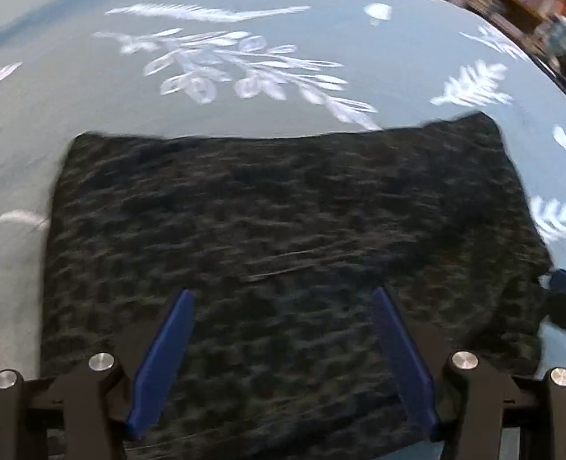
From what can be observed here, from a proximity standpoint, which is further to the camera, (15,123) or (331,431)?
(15,123)

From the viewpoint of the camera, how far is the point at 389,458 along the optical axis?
0.530ft

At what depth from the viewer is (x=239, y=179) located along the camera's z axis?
0.619ft

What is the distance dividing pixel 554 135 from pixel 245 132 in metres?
0.521

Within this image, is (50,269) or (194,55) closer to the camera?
(50,269)

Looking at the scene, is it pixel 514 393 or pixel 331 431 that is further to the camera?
pixel 331 431

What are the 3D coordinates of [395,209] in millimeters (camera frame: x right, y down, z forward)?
(62, -11, 187)

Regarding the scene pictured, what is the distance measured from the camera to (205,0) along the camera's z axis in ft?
1.468

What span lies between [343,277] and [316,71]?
311mm

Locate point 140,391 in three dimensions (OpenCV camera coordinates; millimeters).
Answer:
(-32, 37, 69)

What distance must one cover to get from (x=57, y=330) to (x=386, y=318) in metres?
0.142

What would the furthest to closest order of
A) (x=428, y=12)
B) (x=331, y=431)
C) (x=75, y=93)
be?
(x=428, y=12), (x=75, y=93), (x=331, y=431)

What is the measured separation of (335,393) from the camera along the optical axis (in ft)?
0.448

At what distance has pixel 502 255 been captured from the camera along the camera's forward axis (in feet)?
0.602

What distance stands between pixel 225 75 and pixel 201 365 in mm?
312

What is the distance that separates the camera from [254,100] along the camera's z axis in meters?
0.337

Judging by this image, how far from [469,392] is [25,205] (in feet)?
0.913

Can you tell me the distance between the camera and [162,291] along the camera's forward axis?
15.3 cm

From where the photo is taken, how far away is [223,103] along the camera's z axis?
12.78 inches

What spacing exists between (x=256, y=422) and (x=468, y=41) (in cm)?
75.5

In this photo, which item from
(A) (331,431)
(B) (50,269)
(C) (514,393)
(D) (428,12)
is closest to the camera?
(C) (514,393)

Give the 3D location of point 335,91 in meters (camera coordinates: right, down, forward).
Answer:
(0.061, -0.158, 0.378)

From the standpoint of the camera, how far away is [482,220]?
194mm
